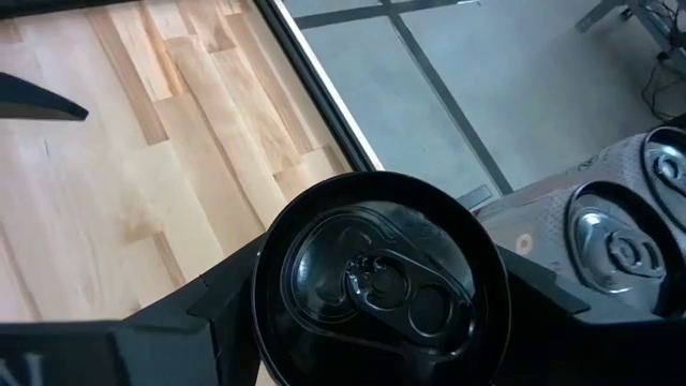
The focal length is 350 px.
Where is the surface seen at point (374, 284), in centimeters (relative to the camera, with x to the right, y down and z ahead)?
(0.8, 2.1, 7.7)

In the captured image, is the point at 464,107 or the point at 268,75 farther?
the point at 464,107

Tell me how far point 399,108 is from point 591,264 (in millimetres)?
1550

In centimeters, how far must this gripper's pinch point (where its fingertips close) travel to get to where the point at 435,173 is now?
147.5

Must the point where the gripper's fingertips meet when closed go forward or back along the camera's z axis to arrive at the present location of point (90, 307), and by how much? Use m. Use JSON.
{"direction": "forward", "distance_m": 0.208}

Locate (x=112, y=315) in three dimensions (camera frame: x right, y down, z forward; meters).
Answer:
(-0.212, 0.117, 0.320)

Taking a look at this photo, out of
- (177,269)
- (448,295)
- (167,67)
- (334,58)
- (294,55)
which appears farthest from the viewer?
(334,58)

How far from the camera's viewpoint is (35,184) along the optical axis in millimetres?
339

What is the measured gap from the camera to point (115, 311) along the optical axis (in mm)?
322

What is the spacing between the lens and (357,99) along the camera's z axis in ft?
5.084

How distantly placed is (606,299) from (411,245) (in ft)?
0.128

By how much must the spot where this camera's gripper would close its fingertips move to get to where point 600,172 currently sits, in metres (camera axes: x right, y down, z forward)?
(0.105, -0.026, 0.044)

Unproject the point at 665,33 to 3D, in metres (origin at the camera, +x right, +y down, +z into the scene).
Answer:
(1.964, -0.944, 2.091)

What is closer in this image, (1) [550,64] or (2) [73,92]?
(2) [73,92]

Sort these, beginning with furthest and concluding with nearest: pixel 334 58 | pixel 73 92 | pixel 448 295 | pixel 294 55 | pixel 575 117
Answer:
pixel 575 117, pixel 334 58, pixel 294 55, pixel 73 92, pixel 448 295

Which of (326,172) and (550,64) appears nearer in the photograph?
(326,172)

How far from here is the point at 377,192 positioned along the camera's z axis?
0.090 meters

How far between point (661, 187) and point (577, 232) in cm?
5.7

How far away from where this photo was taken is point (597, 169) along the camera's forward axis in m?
0.157

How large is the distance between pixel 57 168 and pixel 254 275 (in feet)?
1.259

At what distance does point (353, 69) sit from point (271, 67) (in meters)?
1.209

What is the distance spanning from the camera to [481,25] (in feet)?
6.576

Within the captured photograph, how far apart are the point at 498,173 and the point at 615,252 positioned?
5.421ft

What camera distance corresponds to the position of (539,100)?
1.908m

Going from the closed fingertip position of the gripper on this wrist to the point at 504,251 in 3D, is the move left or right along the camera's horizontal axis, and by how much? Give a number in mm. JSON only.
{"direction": "right", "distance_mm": 31}

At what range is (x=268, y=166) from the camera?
417mm

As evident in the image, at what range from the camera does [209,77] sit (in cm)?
43.7
